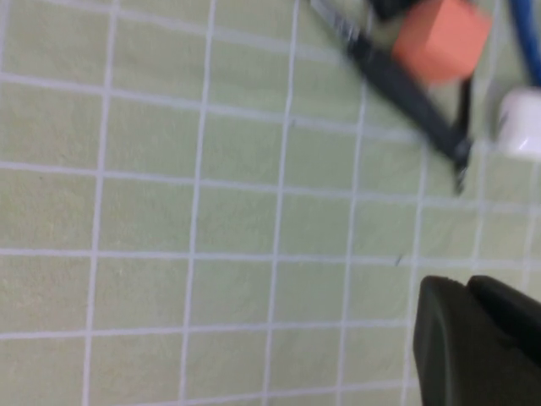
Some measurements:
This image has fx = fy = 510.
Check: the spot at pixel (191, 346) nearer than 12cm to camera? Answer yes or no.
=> No.
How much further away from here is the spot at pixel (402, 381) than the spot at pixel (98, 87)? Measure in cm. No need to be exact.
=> 7
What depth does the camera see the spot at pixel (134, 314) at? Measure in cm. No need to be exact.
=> 27
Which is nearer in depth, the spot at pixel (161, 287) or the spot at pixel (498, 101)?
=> spot at pixel (161, 287)
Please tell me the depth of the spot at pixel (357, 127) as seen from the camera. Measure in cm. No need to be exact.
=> 30
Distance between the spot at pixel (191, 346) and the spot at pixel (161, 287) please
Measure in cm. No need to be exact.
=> 4
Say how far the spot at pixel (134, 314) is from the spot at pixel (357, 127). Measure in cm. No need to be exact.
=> 16
